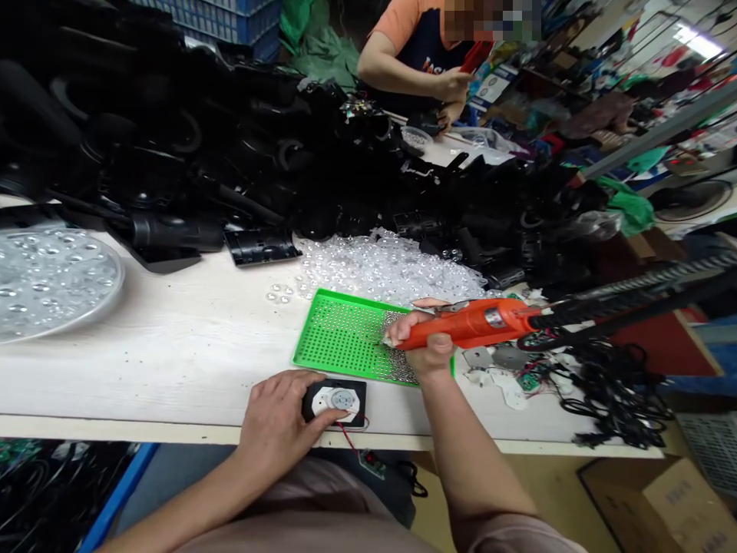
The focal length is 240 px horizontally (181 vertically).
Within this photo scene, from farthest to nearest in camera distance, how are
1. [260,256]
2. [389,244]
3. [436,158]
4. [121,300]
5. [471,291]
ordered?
[436,158] > [471,291] > [389,244] > [260,256] > [121,300]

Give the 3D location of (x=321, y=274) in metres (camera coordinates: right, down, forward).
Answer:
(-0.083, -0.004, 0.420)

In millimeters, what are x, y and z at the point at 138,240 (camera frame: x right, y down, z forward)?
(-291, -60, 280)

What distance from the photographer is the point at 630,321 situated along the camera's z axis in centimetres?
61.2

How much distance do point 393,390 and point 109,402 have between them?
13.65 inches

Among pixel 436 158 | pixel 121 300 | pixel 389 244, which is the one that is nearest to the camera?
pixel 121 300

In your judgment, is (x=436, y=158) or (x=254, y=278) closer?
(x=254, y=278)

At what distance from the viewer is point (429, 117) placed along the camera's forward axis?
2.698 feet

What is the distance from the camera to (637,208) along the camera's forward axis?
1.055m

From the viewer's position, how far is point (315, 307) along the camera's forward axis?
382mm

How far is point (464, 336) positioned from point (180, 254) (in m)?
0.387

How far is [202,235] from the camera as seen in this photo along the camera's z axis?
0.335 meters

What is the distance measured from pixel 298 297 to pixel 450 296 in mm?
272

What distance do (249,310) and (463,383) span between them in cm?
38.7

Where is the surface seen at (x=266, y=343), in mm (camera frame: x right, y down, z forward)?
(-147, 128, 334)

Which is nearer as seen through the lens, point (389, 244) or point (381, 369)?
point (381, 369)

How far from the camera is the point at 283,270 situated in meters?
0.406

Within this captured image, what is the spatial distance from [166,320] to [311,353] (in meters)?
0.207

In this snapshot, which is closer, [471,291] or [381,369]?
[381,369]

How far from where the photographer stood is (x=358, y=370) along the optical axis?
1.167 ft

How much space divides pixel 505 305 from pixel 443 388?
0.164 metres

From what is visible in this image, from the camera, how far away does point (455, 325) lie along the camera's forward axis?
22.2cm

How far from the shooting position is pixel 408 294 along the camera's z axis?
417 mm
